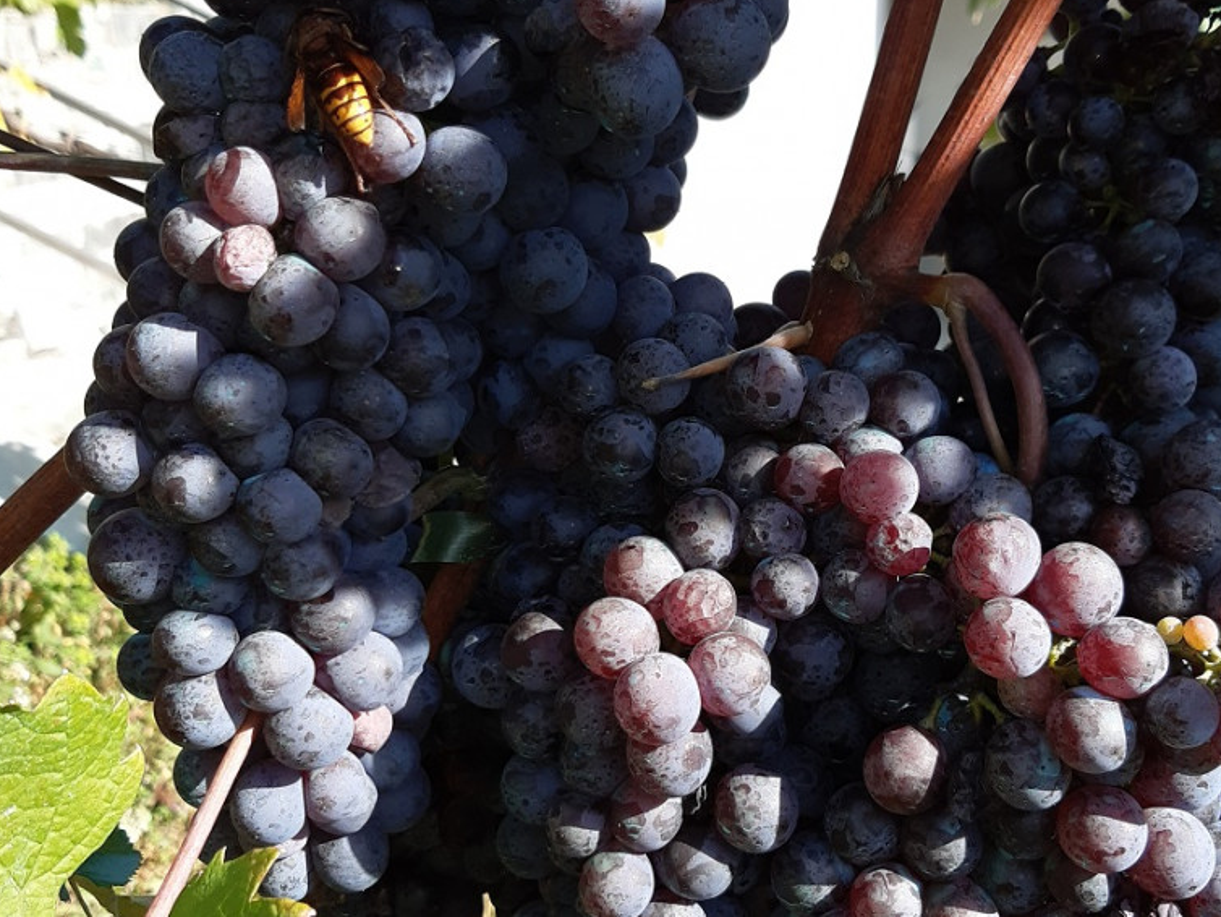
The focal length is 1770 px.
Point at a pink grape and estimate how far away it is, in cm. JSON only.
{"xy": [1076, 588], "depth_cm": 27.0}
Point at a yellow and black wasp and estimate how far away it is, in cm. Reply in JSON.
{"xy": [336, 81], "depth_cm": 26.0}
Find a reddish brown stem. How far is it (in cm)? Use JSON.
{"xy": [1016, 368], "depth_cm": 29.4}
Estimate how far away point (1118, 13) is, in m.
0.324
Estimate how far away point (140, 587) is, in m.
0.271
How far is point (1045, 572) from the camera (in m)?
0.273
